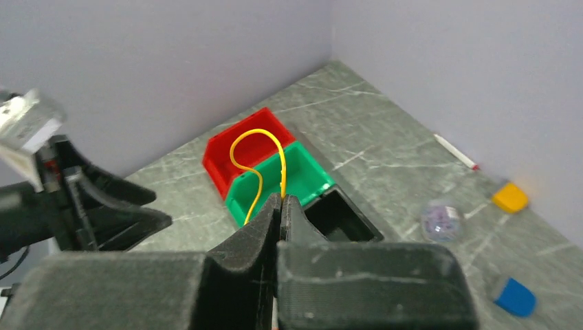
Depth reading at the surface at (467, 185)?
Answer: Approximately 55.5 centimeters.
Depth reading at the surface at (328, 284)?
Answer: Approximately 3.1 centimeters.
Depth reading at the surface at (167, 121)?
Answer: Approximately 67.6 centimeters.
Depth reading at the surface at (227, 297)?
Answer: Approximately 4.3 centimeters.
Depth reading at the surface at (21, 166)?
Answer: Approximately 23.5 centimeters.
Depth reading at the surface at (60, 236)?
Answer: Approximately 26.0 centimeters.
